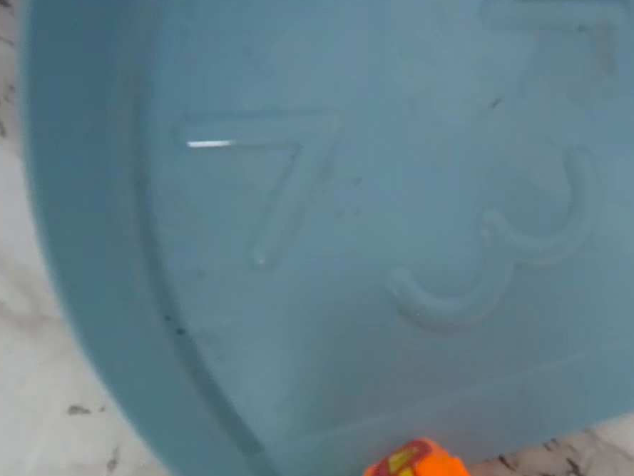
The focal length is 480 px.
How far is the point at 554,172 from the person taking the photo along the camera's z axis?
0.298ft

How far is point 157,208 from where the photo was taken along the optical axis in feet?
0.321

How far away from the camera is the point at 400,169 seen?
9.4 centimetres

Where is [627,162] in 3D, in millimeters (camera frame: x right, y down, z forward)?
(63, -15, 89)

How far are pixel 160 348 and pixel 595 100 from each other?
96 mm

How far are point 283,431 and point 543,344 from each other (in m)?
0.056

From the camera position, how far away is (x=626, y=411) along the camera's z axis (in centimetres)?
8.9

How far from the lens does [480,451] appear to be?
0.093 metres

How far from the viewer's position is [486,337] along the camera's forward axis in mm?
92

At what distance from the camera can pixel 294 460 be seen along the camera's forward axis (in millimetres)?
97

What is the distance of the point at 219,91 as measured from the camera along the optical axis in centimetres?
9.7

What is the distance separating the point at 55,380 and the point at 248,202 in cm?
5.0

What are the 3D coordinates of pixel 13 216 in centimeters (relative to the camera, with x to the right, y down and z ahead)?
(-5.6, -0.3, 10.5)

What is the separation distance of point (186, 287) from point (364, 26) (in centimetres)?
5.8
